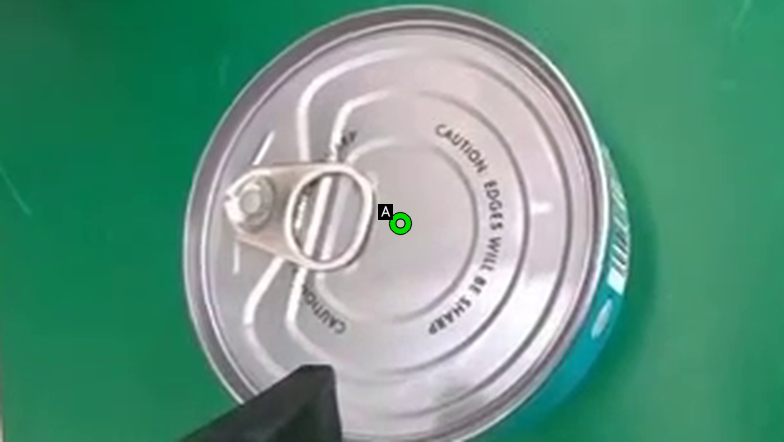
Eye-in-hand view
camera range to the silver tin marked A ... 0.158 metres
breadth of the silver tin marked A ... 0.089 metres
